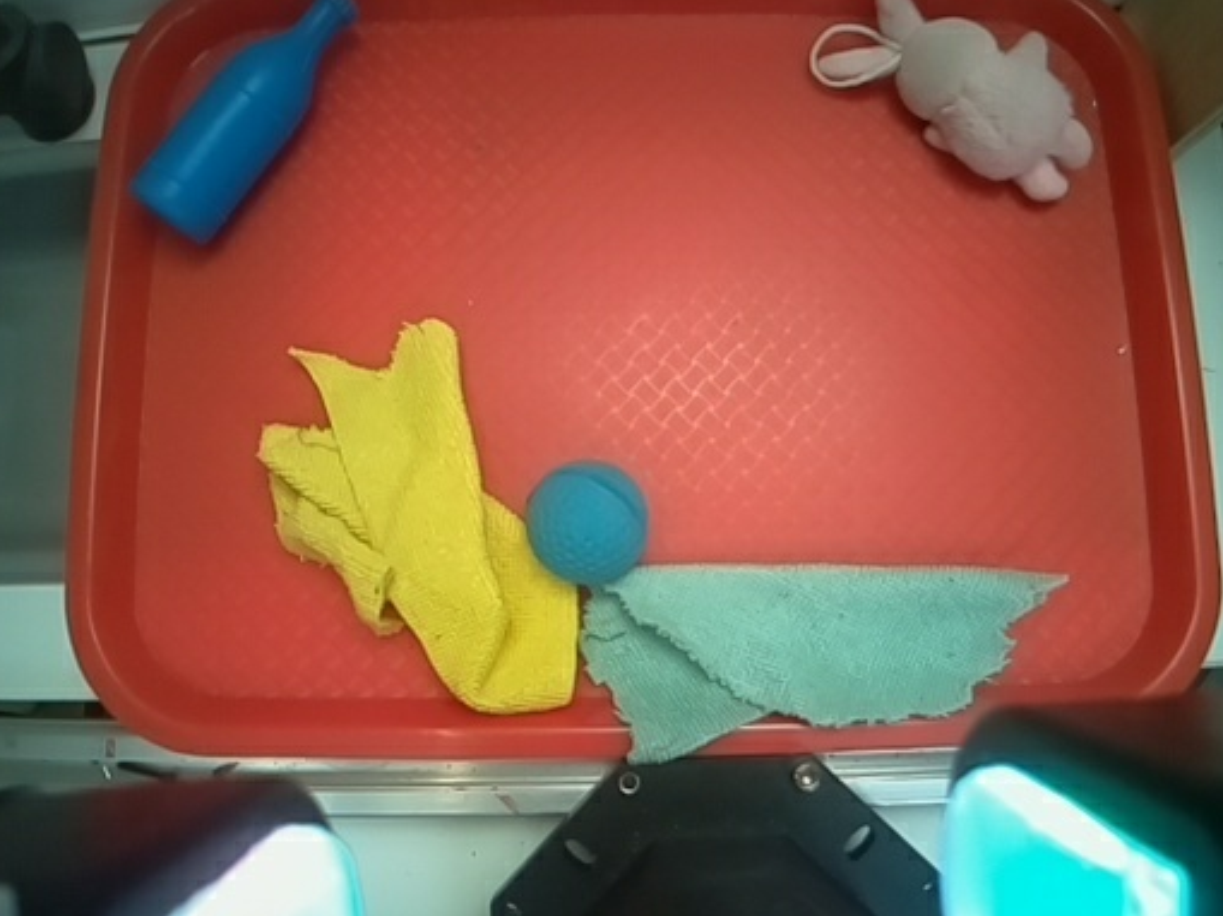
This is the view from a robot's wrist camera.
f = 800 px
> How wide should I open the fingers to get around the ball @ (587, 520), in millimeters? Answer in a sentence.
In reality, the ball @ (587, 520) is 41 millimeters wide.
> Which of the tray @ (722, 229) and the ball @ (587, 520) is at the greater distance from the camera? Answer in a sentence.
Comparing the tray @ (722, 229) with the ball @ (587, 520), the object at greater depth is the tray.
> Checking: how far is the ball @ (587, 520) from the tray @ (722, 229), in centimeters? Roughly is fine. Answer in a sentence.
distance from the ball @ (587, 520) to the tray @ (722, 229) is roughly 13 centimeters
